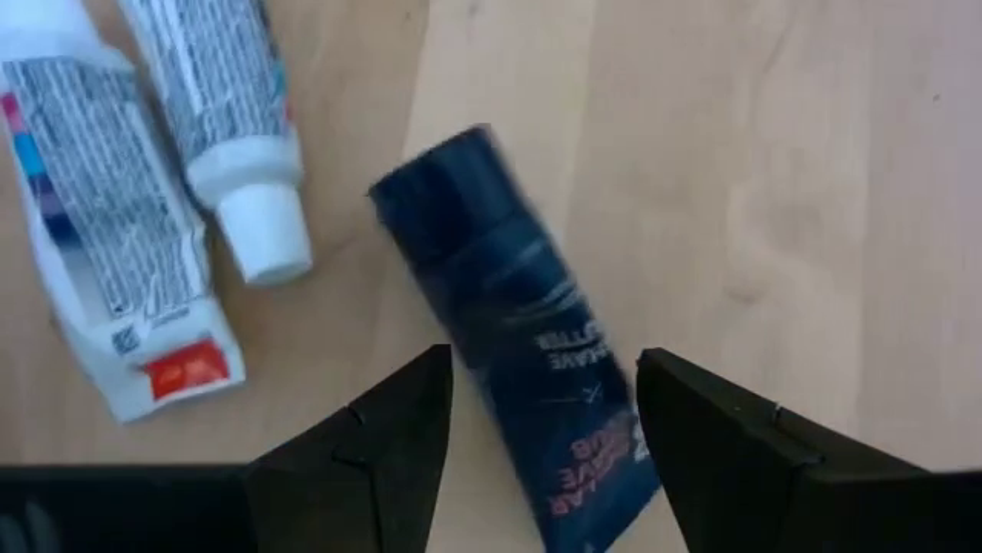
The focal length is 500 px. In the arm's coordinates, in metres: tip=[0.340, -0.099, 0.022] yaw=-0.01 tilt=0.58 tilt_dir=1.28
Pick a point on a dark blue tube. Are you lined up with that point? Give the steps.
Dark blue tube: at (522, 407)
Going straight down, the gripper lands at: (542, 365)
Gap right in the picture ≈ -0.007 m
Gap up in the picture ≈ -0.009 m
Picture right, in the arm's axes = (cos(yaw), sin(yaw)) = (cos(-0.01), sin(-0.01)) = (1.000, -0.010)
Picture up, in the arm's axes = (-sin(yaw), cos(yaw)) = (0.010, 1.000)
Move = gap right × picture right + gap up × picture up = -0.007 × (1.000, -0.010) + (-0.009) × (0.010, 1.000) = (-0.007, -0.009) m
Goal = tip + move = (0.340, -0.099) + (-0.007, -0.009) = (0.333, -0.108) m
Length of the move = √((-0.007)² + (-0.009)²) = 0.011 m
Lined up (within 0.02 m)? 0.011 < 0.02, so yes
